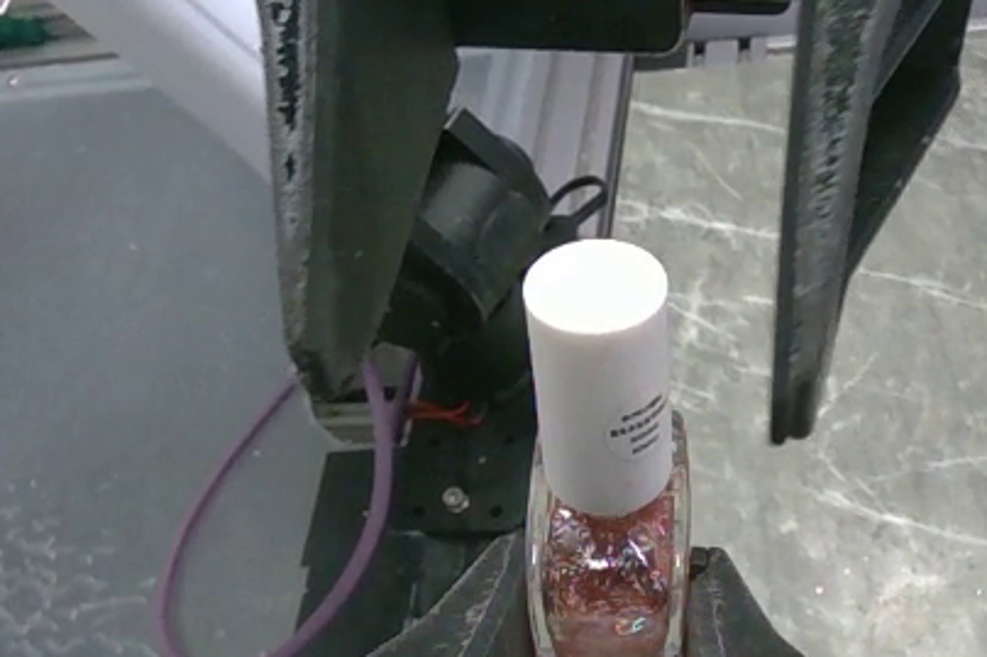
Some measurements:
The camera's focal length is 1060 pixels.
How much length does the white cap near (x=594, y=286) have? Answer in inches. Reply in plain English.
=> The length of the white cap near (x=594, y=286) is about 1.3 inches.
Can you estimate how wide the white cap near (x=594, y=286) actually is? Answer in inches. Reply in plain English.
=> To grasp the white cap near (x=594, y=286), the gripper must open about 0.6 inches.
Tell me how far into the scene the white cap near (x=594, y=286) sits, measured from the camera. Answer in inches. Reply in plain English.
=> The distance between the lens and the white cap near (x=594, y=286) is 4.5 inches.
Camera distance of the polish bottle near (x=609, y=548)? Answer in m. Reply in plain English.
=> The polish bottle near (x=609, y=548) sits 0.129 metres from the camera.
